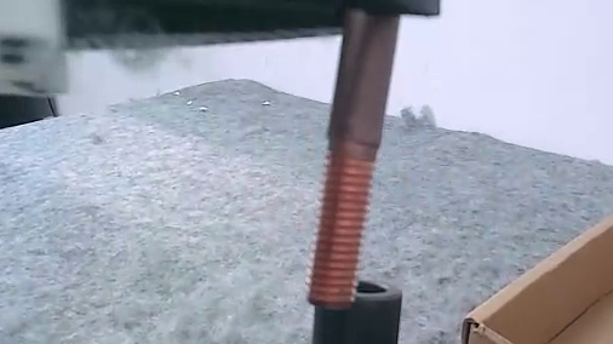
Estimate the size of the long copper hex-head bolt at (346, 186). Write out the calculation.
True span ≈ 5.0 cm
Opposite edges: (328, 306), (373, 15)
Span in pixels = √((373 - 328)² + (306 - 15)²) = 294 px
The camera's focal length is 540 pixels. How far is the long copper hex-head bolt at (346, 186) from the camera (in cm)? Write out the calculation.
Depth = focal length · true span / span in pixels = 540 · 5.0 / 294 = 9.2 cm
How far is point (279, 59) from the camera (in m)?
0.647
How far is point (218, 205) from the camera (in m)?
0.372
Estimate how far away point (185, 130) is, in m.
0.528
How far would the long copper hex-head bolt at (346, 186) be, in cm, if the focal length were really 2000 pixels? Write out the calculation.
Depth = focal length · true span / span in pixels = 2000 · 5.0 / 294 = 34.0 cm
